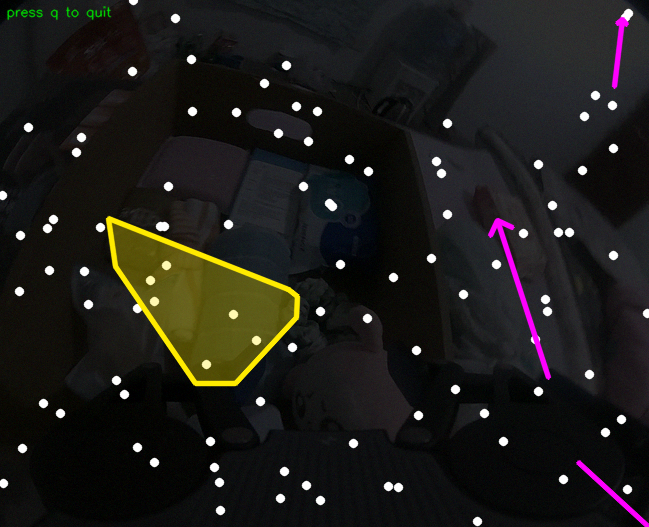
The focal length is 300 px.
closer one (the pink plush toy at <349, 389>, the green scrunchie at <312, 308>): the pink plush toy
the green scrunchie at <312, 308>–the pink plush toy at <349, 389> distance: 10 cm
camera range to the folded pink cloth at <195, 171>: 27 cm
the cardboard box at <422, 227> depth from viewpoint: 23 cm
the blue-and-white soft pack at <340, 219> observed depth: 27 cm
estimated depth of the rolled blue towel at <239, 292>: 20 cm
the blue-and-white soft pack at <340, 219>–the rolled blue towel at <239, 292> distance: 12 cm
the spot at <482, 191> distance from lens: 49 cm
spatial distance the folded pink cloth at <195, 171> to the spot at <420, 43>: 158 cm
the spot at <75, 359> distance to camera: 16 cm
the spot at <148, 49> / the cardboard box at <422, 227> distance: 151 cm
